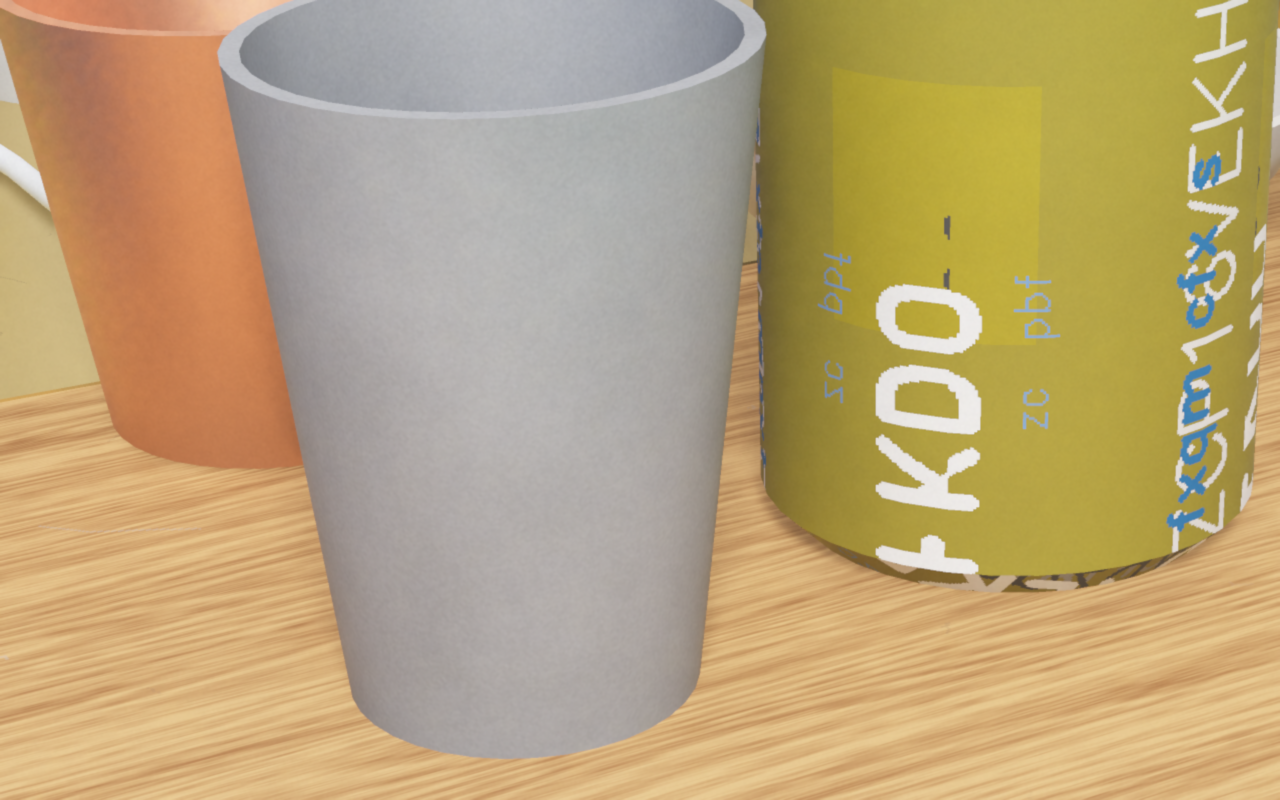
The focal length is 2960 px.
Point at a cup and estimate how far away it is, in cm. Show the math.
Pixel: (506, 341)
Edges: (286, 379), (730, 379)
Apparent span = 730 − 286 = 444 px
True span ≈ 6.4 cm
Distance = focal length × true span / apparent span = 2960 × 6.4 / 444 = 42.7 cm
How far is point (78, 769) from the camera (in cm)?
43.4
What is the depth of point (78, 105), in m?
0.50
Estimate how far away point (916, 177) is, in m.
0.45
